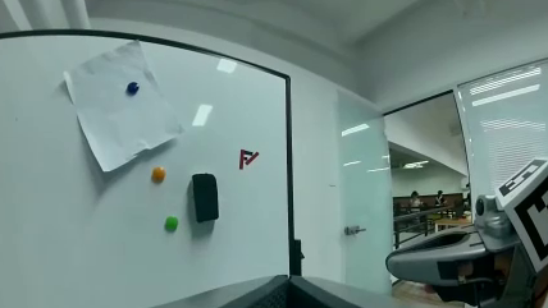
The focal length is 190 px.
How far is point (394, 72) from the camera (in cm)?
210.4
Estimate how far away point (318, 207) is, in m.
1.59
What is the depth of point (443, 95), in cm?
169.8
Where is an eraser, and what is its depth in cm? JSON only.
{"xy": [205, 197], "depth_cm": 43.6}
